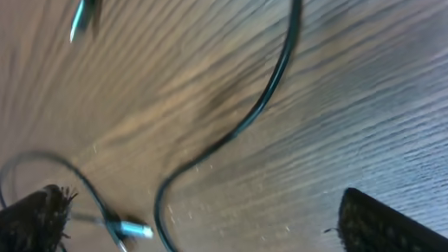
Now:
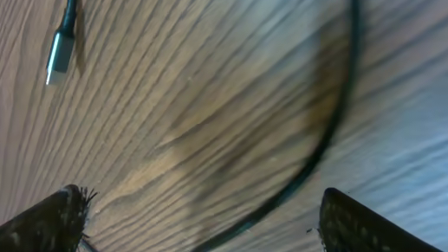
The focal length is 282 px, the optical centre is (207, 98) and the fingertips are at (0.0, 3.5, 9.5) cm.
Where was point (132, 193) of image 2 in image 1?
[125, 134]
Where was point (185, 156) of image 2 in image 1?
[172, 105]
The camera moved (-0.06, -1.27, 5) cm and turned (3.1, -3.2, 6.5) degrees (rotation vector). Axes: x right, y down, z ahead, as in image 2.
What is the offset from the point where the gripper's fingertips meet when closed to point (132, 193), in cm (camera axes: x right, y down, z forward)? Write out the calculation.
In image 1: (125, 134)
Lens distortion: small
Without the rotation = (125, 134) rotated by (-3.1, 3.2, -6.5) degrees = (147, 157)
Parallax in y = 157 - 193 = -36 px
Pixels from centre = 157 - 98 = 59 px
Depth = (focal length * move down - pixels from centre * move ahead) / parallax = (282 * (-1.27) - 59 * 5) / (-36) = (-358.14 - 295) / (-36) = -653.14 / (-36) = 18.1 cm
Right of the camera = (x - centre x) * depth / focal length = (132 - 207) * 18.1 / 282 = -4.8 cm
Down from the camera = (y - centre y) * depth / focal length = (193 - 98) * 18.1 / 282 = 6.1 cm
From the fingertips = (right, down, depth) - fingertips = (-4.8, 6.1, 18.1) - (0.0, 3.5, 9.5) = (-4.8, 2.6, 8.6) cm
Is that point where the fingertips would close? no
